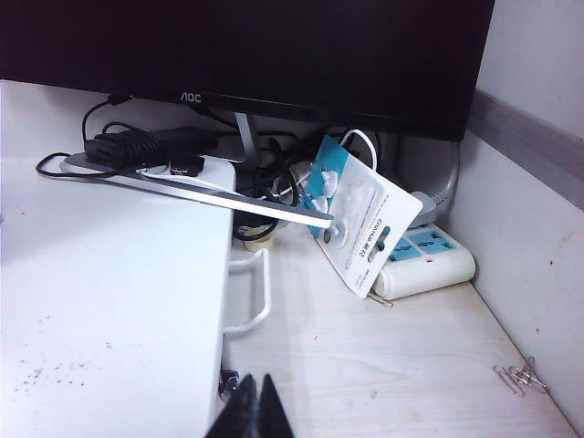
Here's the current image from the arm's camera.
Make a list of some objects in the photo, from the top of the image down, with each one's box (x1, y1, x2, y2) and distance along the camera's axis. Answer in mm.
- black AOC monitor: [0, 0, 494, 141], 370 mm
- black cable: [81, 95, 131, 142], 520 mm
- black cable: [188, 105, 238, 130], 550 mm
- black power adapter: [84, 122, 218, 169], 450 mm
- white hook package: [302, 135, 422, 298], 382 mm
- white cable: [432, 142, 460, 205], 440 mm
- white cable: [136, 169, 243, 196], 439 mm
- black cable: [233, 219, 279, 242], 435 mm
- white power strip: [372, 224, 475, 300], 381 mm
- white cable: [224, 248, 272, 333], 411 mm

